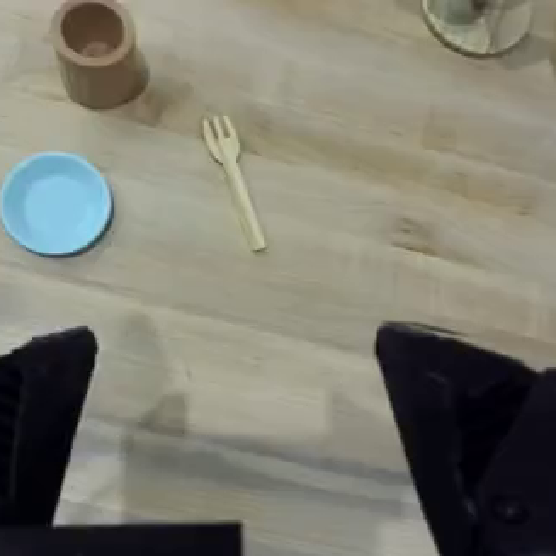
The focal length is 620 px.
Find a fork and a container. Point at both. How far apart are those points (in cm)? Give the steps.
Fork: at (230, 155), depth ≈ 48.1 cm
Container: at (96, 50), depth ≈ 46.2 cm
Offset across the image ≈ 12.4 cm
Depth offset = 48.1 - 46.2 = 1.9 cm
Straight-line distance = sqrt(offset across the image^2 + depth offset^2) = sqrt(12.4^2 + 1.9^2) = 12.5 cm
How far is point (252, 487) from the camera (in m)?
0.436
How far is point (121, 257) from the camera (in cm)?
45.9
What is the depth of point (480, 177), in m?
0.514
